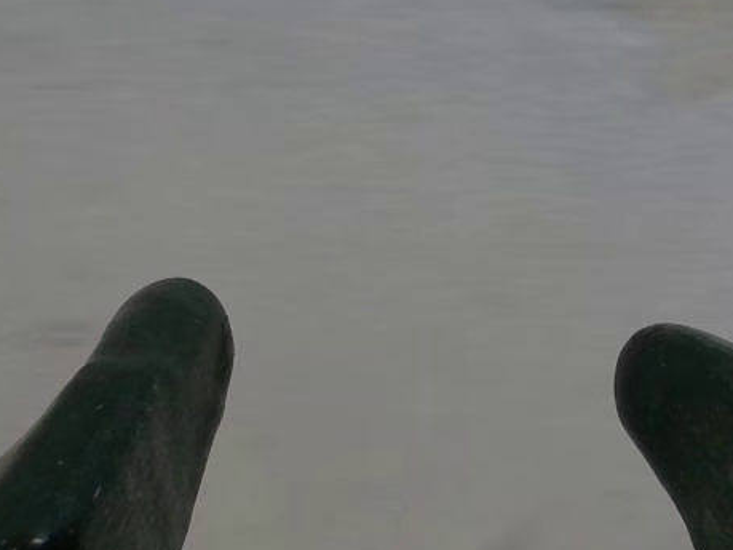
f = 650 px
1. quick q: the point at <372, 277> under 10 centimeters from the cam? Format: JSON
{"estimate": false}
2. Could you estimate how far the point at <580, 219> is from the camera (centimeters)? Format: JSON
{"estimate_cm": 25.2}
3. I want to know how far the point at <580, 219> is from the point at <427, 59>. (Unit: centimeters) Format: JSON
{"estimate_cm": 9.0}
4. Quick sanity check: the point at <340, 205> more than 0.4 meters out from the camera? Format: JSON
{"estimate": false}
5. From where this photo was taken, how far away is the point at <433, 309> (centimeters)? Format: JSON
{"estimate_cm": 27.1}
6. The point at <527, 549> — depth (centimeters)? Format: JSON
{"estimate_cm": 38.8}
